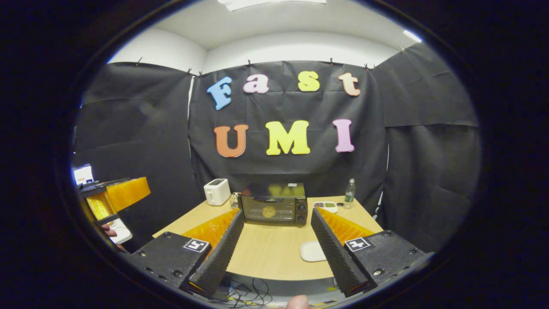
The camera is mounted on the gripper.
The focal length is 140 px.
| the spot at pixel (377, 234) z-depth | 6.4 cm |
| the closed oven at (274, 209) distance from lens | 64.9 cm |
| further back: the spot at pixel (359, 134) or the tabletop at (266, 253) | The spot at pixel (359, 134) |
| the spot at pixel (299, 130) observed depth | 110.5 cm |
